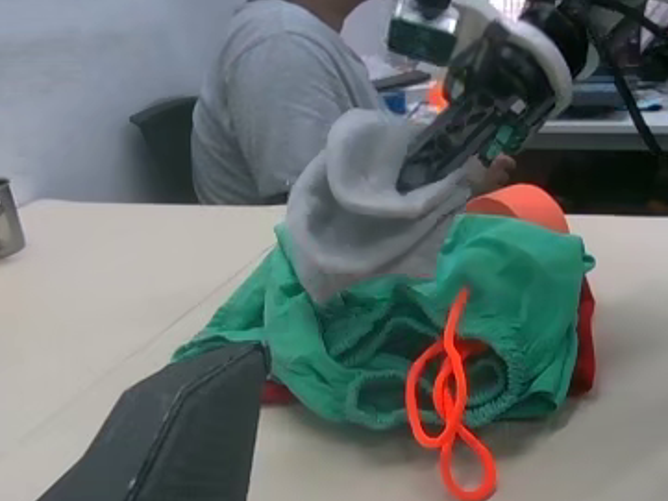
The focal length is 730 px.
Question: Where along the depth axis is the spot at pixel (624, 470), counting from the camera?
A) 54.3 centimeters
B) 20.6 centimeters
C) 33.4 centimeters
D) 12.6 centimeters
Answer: C

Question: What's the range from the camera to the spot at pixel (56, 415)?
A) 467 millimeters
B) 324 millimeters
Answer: A

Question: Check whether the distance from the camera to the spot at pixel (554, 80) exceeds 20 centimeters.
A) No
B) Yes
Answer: B

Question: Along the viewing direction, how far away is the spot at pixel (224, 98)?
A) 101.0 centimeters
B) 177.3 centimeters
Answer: A

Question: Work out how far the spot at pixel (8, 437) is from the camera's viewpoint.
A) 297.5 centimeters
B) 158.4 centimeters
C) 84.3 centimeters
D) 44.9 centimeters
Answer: D

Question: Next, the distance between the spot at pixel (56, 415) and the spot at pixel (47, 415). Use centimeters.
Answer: 0.7 centimeters

